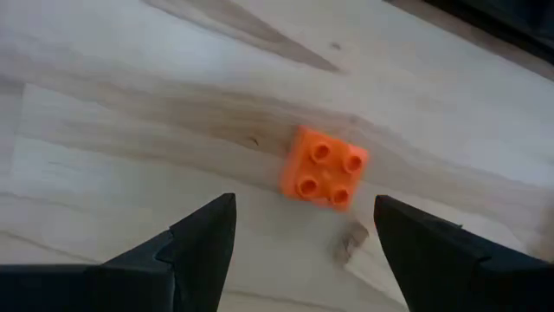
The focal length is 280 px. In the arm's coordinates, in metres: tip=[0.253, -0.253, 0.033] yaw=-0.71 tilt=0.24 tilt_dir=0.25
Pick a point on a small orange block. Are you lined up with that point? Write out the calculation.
Small orange block: at (325, 169)
Spot straight below the gripper: (299, 189)
Error right in the picture ≈ 0.011 m
Error up in the picture ≈ 0.009 m
Picture right, in the arm's axes = (cos(yaw), sin(yaw)) = (cos(-0.71), sin(-0.71)) = (0.758, -0.652)
Picture up, in the arm's axes = (-sin(yaw), cos(yaw)) = (0.652, 0.758)
Move = error right × picture right + error up × picture up = 0.011 × (0.758, -0.652) + 0.009 × (0.652, 0.758) = (0.014, 0.000) m
New position = tip + move = (0.253, -0.253) + (0.014, 0.000) = (0.267, -0.253) m
Length of the move = √(0.014² + 0.000²) = 0.014 m
Lined up (within 0.02 m)? 0.014 < 0.02, so yes
